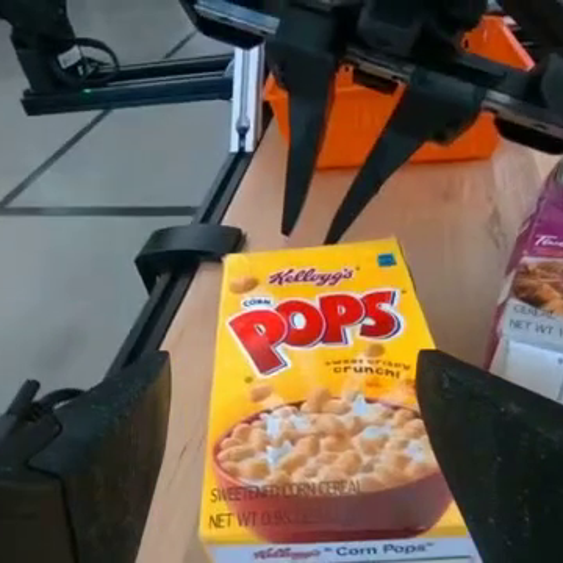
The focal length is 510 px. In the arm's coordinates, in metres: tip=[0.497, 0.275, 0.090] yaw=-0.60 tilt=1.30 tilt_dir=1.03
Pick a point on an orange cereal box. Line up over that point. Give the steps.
Orange cereal box: pixel (326, 491)
Where the gripper would land: (313, 471)
Error right in the picture ≈ 0.003 m
Error up in the picture ≈ -0.006 m
Picture right, in the arm's axes = (cos(yaw), sin(yaw)) = (cos(-0.60), sin(-0.60)) = (0.825, -0.565)
Picture up, in the arm's axes = (-sin(yaw), cos(yaw)) = (0.565, 0.825)
Move = error right × picture right + error up × picture up = 0.003 × (0.825, -0.565) + (-0.006) × (0.565, 0.825) = (-0.001, -0.007) m
New position = tip + move = (0.497, 0.275) + (-0.001, -0.007) = (0.496, 0.268) m
Distance to move = √((-0.001)² + (-0.007)²) = 0.007 m
Lined up before moving (within 0.02 m)? 0.007 < 0.02, so yes
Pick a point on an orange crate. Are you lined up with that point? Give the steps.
Orange crate: pixel (363, 107)
Where the gripper would land: (313, 471)
Error right in the picture ≈ 0.058 m
Error up in the picture ≈ 0.231 m
Picture right, in the arm's axes = (cos(yaw), sin(yaw)) = (cos(-0.60), sin(-0.60)) = (0.825, -0.565)
Picture up, in the arm's axes = (-sin(yaw), cos(yaw)) = (0.565, 0.825)
Move = error right × picture right + error up × picture up = 0.058 × (0.825, -0.565) + 0.231 × (0.565, 0.825) = (0.178, 0.158) m
New position = tip + move = (0.497, 0.275) + (0.178, 0.158) = (0.675, 0.433) m
Distance to move = √(0.178² + 0.158²) = 0.238 m
Lined up (within 0.02 m)? 0.238 ≥ 0.02, so no
